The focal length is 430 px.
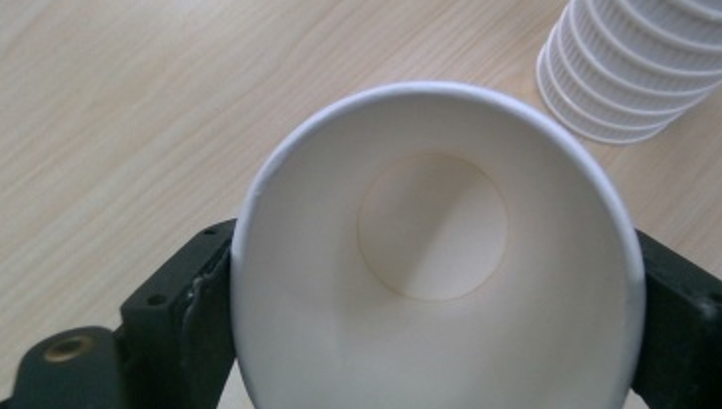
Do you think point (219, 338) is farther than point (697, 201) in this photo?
No

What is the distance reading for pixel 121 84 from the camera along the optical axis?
0.818 feet

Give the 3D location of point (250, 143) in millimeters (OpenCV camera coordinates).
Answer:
(-59, -33, 236)

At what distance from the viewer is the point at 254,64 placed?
0.822 ft

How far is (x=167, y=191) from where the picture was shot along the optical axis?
0.750 feet

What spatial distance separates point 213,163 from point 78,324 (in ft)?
0.333

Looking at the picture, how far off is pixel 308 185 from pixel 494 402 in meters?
0.056

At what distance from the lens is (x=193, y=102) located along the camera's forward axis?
9.62 inches

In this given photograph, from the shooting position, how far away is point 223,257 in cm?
7.7

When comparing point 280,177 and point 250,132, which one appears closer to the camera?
point 280,177

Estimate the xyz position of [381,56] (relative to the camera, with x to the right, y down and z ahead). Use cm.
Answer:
(1.2, -8.5, 24.9)

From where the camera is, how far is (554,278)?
84mm

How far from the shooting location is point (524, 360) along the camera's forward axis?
84mm

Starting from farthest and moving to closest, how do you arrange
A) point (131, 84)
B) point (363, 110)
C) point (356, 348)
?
point (131, 84)
point (356, 348)
point (363, 110)

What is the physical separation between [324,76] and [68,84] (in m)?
0.146

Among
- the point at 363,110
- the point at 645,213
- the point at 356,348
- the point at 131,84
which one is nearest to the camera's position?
the point at 363,110

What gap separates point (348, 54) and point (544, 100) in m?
0.113

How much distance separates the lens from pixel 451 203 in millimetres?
104

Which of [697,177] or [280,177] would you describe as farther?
[697,177]

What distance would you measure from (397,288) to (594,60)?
0.146 metres

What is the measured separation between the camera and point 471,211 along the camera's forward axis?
0.104 meters

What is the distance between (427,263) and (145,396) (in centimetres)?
6.9

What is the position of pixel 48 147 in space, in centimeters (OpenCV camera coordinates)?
(-17.0, -3.1, 23.8)
